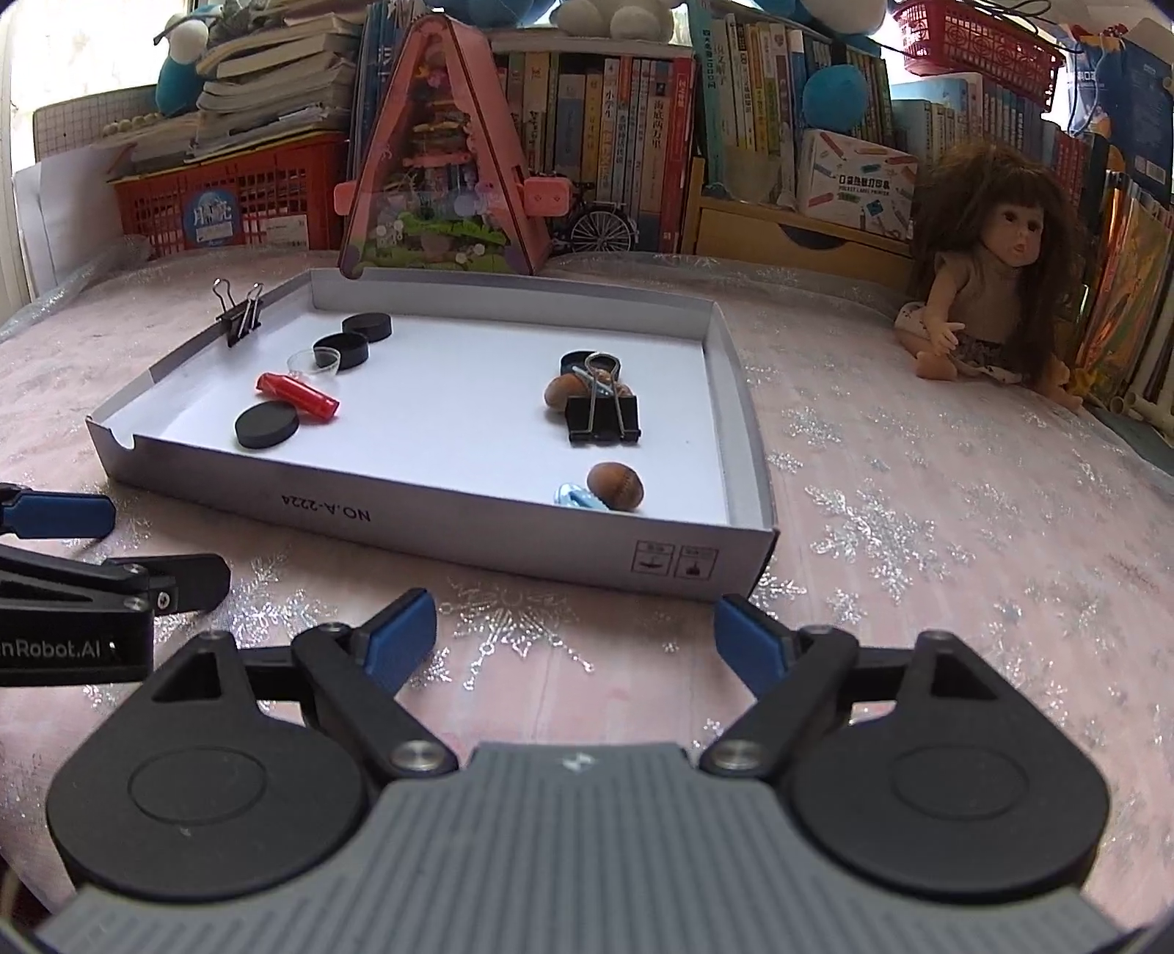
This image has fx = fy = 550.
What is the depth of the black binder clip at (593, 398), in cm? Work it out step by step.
Real span ≈ 3.3 cm
Endpoints: (567, 401), (633, 394)
Span in pixels = √((633 − 567)² + (401 − 394)²) = 66 px
Distance = focal length × real span / span in pixels = 550 × 3.3 / 66 = 27.5 cm
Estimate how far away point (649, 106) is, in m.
0.472
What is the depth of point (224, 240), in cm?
53.1
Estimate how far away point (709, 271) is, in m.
0.490
